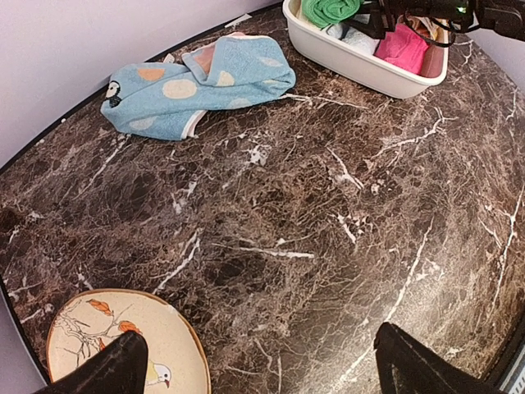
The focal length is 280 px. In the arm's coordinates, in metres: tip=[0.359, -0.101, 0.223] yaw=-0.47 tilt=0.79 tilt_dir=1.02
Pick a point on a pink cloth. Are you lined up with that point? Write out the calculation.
Pink cloth: pixel (404, 48)
Spot straight below the gripper: (247, 318)
Gap right in the picture: about 0.241 m
Gap up in the picture: about 0.357 m
Picture right, in the arm's axes = (cos(yaw), sin(yaw)) = (cos(-0.47), sin(-0.47)) = (0.892, -0.453)
Picture up, in the arm's axes = (-sin(yaw), cos(yaw)) = (0.453, 0.892)
Move = gap right * picture right + gap up * picture up = 0.241 * (0.892, -0.453) + 0.357 * (0.453, 0.892) = (0.377, 0.209) m
New position = tip + move = (0.359, -0.101) + (0.377, 0.209) = (0.736, 0.108) m
Length of the move = sqrt(0.377^2 + 0.209^2) = 0.431 m
Lined up (within 0.02 m)? 0.431 >= 0.02, so no
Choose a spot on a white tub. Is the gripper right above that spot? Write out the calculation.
White tub: pixel (314, 44)
Spot straight below the gripper: (247, 318)
Gap right in the picture: about 0.097 m
Gap up in the picture: about 0.356 m
Picture right, in the arm's axes = (cos(yaw), sin(yaw)) = (cos(-0.47), sin(-0.47)) = (0.892, -0.453)
Picture up, in the arm's axes = (-sin(yaw), cos(yaw)) = (0.453, 0.892)
Move = gap right * picture right + gap up * picture up = 0.097 * (0.892, -0.453) + 0.356 * (0.453, 0.892) = (0.248, 0.274) m
New position = tip + move = (0.359, -0.101) + (0.248, 0.274) = (0.607, 0.173) m
Length of the move = sqrt(0.248^2 + 0.274^2) = 0.370 m
Lined up (within 0.02 m)? 0.370 >= 0.02, so no
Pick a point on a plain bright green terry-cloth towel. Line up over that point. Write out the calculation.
Plain bright green terry-cloth towel: pixel (323, 12)
Spot straight below the gripper: (247, 318)
Gap right in the picture: about 0.106 m
Gap up in the picture: about 0.381 m
Picture right, in the arm's axes = (cos(yaw), sin(yaw)) = (cos(-0.47), sin(-0.47)) = (0.892, -0.453)
Picture up, in the arm's axes = (-sin(yaw), cos(yaw)) = (0.453, 0.892)
Move = gap right * picture right + gap up * picture up = 0.106 * (0.892, -0.453) + 0.381 * (0.453, 0.892) = (0.267, 0.292) m
New position = tip + move = (0.359, -0.101) + (0.267, 0.292) = (0.626, 0.191) m
Length of the move = sqrt(0.267^2 + 0.292^2) = 0.396 m
Lined up already (within 0.02 m)? 0.396 >= 0.02, so no
